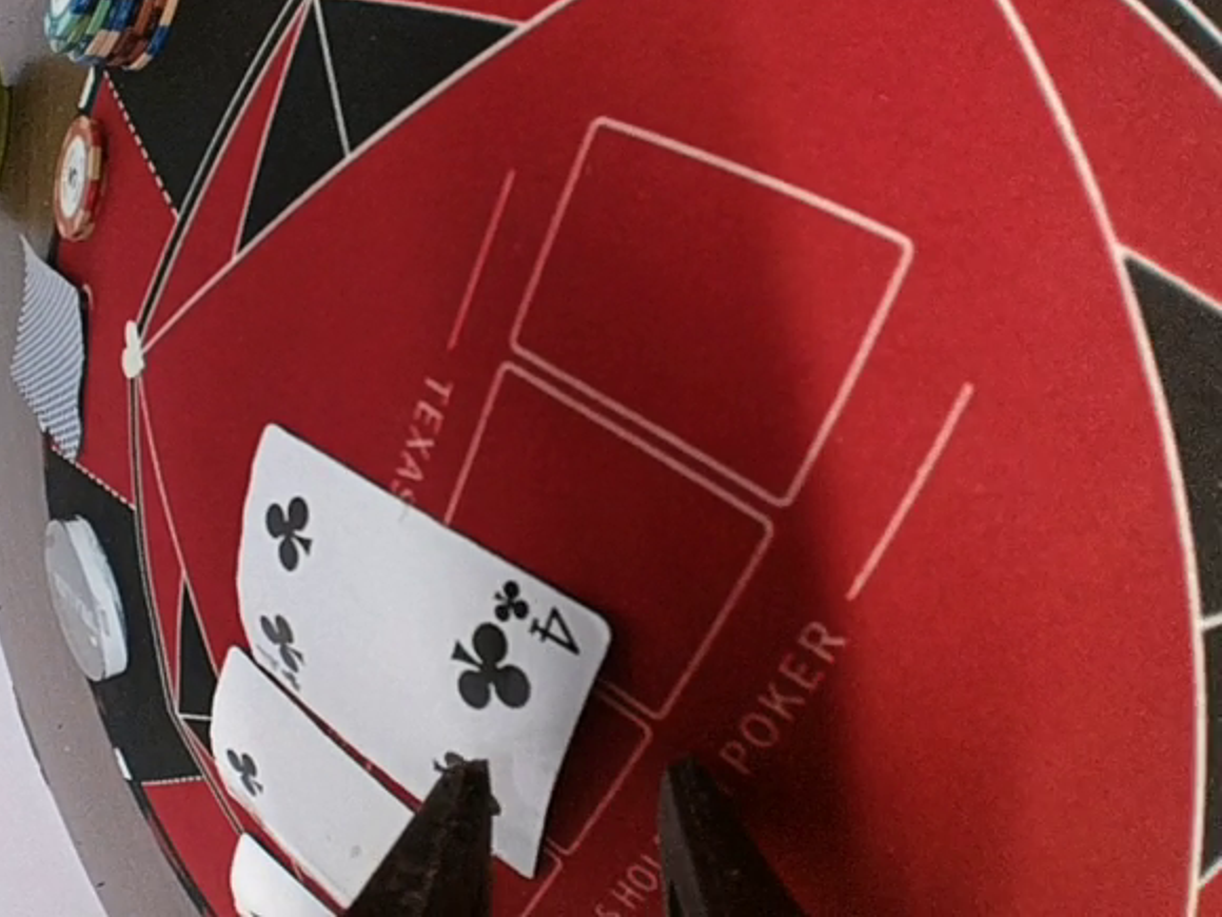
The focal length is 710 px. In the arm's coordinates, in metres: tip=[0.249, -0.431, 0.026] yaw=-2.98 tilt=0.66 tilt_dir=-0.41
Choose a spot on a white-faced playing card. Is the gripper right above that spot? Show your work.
White-faced playing card: at (424, 644)
Where the gripper would land: (609, 766)
Error right in the picture ≈ -0.033 m
Error up in the picture ≈ 0.016 m
Picture right, in the arm's axes = (cos(yaw), sin(yaw)) = (cos(-2.98), sin(-2.98)) = (-0.987, -0.161)
Picture up, in the arm's axes = (-sin(yaw), cos(yaw)) = (0.161, -0.987)
Move = error right * picture right + error up * picture up = -0.033 * (-0.987, -0.161) + 0.016 * (0.161, -0.987) = (0.035, -0.010) m
Goal = tip + move = (0.249, -0.431) + (0.035, -0.010) = (0.284, -0.441) m
Distance to move = sqrt(0.035^2 + (-0.010)^2) = 0.036 m
Lined up (within 0.02 m)? 0.036 >= 0.02, so no
